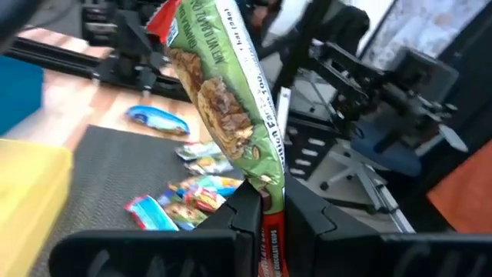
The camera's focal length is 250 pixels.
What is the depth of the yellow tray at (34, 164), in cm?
29.3
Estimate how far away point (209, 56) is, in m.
0.08
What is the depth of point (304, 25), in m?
0.53
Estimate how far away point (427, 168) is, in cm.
176.2
